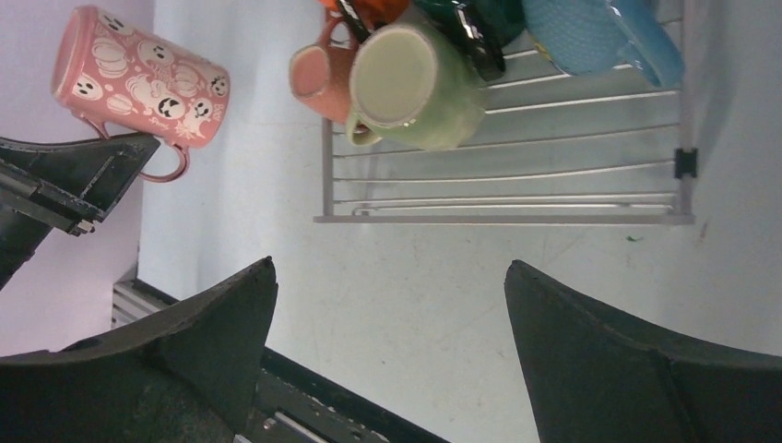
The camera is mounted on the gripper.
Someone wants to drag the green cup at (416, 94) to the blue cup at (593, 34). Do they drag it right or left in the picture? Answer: right
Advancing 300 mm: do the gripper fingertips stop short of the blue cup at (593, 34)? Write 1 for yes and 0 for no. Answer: 0
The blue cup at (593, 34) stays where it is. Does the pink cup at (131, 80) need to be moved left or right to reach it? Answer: right
